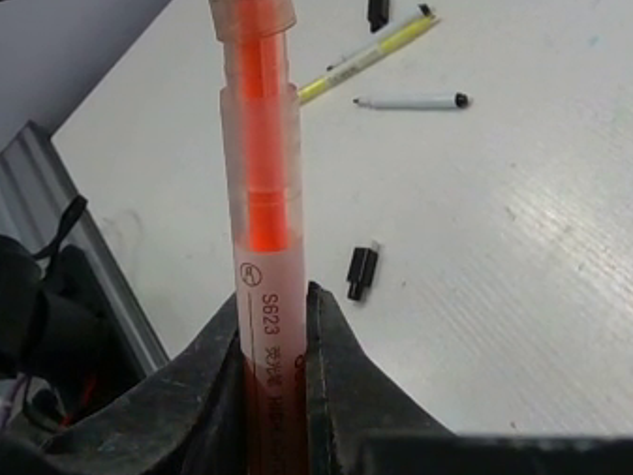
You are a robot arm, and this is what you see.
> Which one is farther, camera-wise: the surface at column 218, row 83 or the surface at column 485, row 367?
The surface at column 218, row 83.
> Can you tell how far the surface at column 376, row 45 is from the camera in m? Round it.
Roughly 0.54 meters.
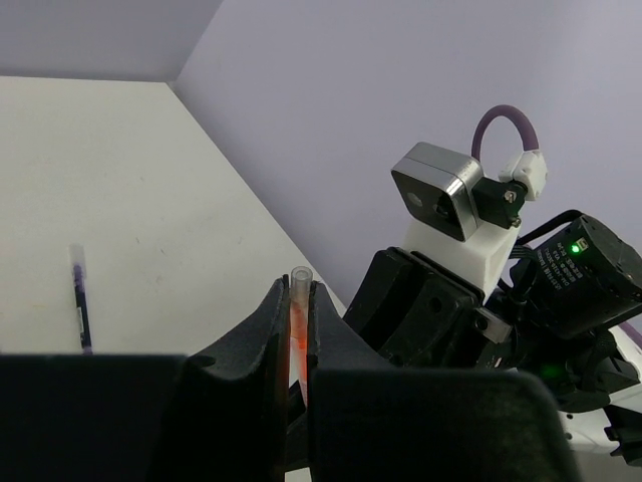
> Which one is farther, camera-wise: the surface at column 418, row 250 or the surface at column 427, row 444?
The surface at column 418, row 250.
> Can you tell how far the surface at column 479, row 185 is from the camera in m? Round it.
Roughly 0.18 meters.
